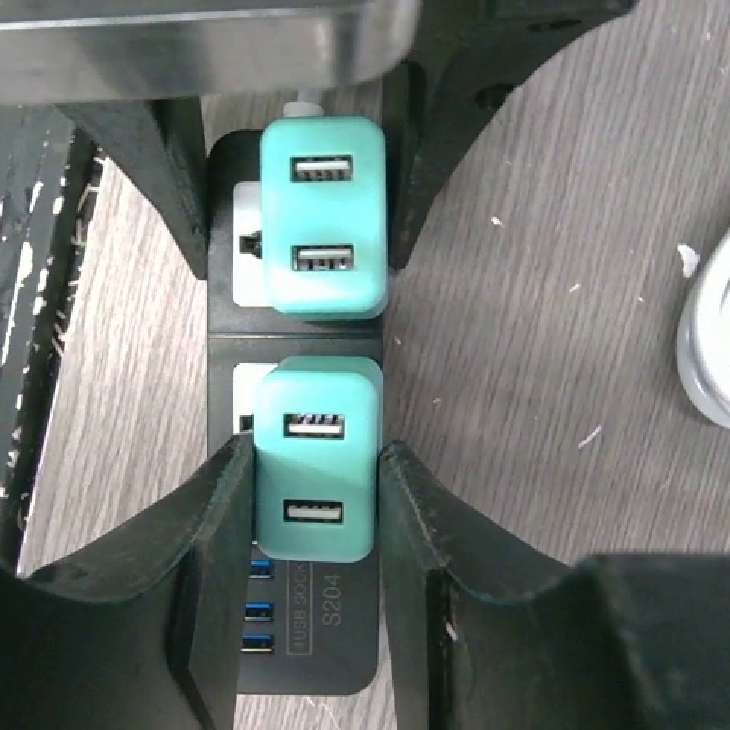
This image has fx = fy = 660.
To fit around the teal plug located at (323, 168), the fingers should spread 26mm.
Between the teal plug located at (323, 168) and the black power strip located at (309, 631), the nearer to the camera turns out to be the teal plug.
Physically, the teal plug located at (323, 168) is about 41mm in length.
